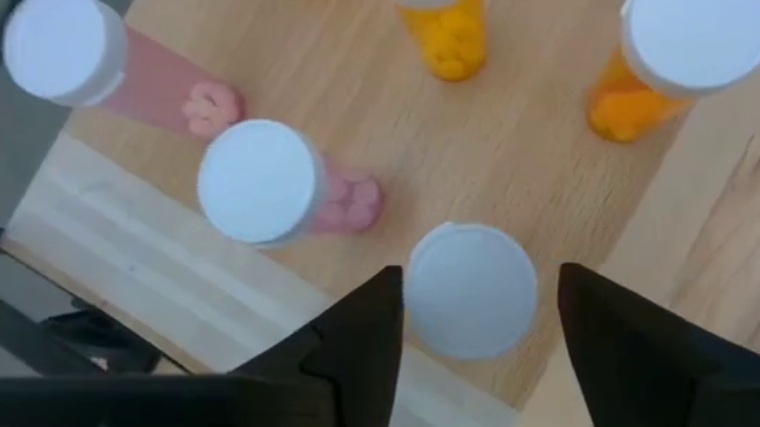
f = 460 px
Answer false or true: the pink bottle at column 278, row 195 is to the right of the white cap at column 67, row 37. True
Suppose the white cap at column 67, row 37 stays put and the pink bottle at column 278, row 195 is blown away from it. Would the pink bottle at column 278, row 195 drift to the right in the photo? Yes
